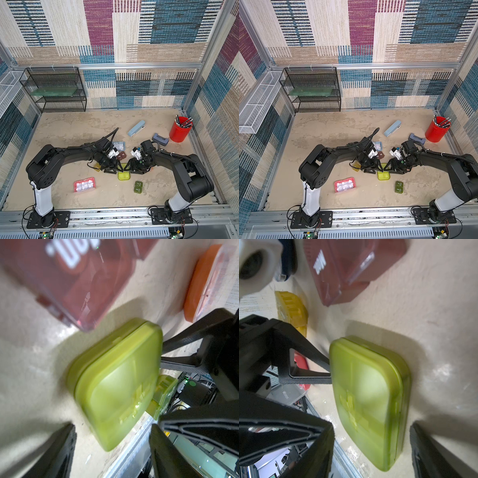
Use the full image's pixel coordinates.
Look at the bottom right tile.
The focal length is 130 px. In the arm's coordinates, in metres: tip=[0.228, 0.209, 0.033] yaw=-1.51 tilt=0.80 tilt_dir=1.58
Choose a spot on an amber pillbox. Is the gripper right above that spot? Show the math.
Amber pillbox: at (291, 307)
Spot straight below the gripper: (373, 433)
Offset right in the image ≈ -0.146 m
Offset up in the image ≈ 0.069 m
Image right, in the arm's axes = (cos(yaw), sin(yaw)) = (cos(-1.51), sin(-1.51)) = (0.061, -0.998)
Image up, in the arm's axes = (-sin(yaw), cos(yaw)) = (0.998, 0.061)
Move = offset right × image right + offset up × image up = -0.146 × (0.061, -0.998) + 0.069 × (0.998, 0.061) = (0.060, 0.150) m
New position = tip + move = (0.228, 0.209) + (0.060, 0.150) = (0.288, 0.359) m
Length of the move = √(0.060² + 0.150²) = 0.162 m
Lined up (within 0.02 m)? 0.162 ≥ 0.02, so no
